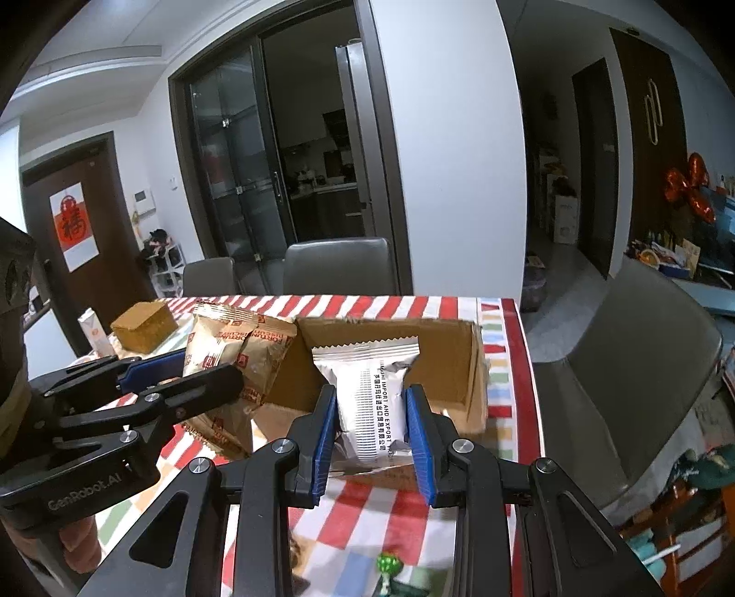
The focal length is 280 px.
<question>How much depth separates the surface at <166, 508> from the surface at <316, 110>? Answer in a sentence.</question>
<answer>The depth gap between the surface at <166, 508> and the farther surface at <316, 110> is 9.3 ft.</answer>
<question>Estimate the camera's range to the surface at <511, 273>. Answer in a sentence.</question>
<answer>The picture puts the surface at <511, 273> at a depth of 4.3 ft.</answer>
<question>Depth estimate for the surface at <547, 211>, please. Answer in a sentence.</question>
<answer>The surface at <547, 211> lies at roughly 9.5 ft from the camera.</answer>
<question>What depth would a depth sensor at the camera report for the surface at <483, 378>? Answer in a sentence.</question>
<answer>The camera sees the surface at <483, 378> at a depth of 0.8 ft.</answer>
